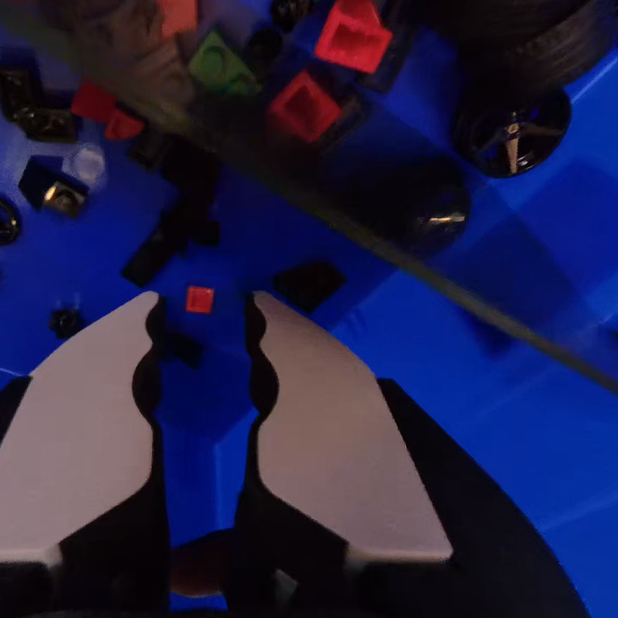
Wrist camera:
The black divider at pixel x=75, y=51 is it farther from camera than the spot at pixel x=534, y=571? Yes or no?
=> No.
What distance separates the spot at pixel x=595, y=546 from the camera in cm?
=> 8.9 cm.
How far away from the viewer does the spot at pixel x=158, y=2 sit in cm?
=> 6.3 cm.
Who's closer to the camera, the spot at pixel x=409, y=126 or the spot at pixel x=169, y=512?
=> The spot at pixel x=409, y=126.
